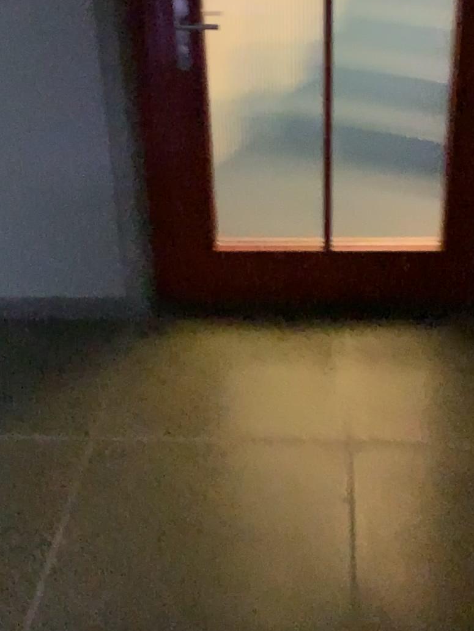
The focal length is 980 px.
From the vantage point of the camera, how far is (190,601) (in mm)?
2293

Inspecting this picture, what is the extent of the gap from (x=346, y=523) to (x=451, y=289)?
110 cm

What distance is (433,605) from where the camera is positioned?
225cm

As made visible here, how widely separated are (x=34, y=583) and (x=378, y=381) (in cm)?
117

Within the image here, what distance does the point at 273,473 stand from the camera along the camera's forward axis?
264cm

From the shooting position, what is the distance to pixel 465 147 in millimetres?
3001

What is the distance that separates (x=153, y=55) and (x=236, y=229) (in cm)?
97

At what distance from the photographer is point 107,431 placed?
282cm

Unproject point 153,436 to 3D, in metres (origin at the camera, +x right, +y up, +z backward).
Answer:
(-0.23, -0.34, -2.79)

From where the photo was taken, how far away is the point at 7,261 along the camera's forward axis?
3302mm

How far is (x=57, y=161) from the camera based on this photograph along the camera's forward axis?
3.08 metres

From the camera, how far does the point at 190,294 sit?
3.34 metres

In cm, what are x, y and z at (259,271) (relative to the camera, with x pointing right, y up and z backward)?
(8, 15, -329)

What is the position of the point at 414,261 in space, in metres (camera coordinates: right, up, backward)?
(0.60, 0.18, -3.26)

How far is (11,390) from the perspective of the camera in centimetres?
300
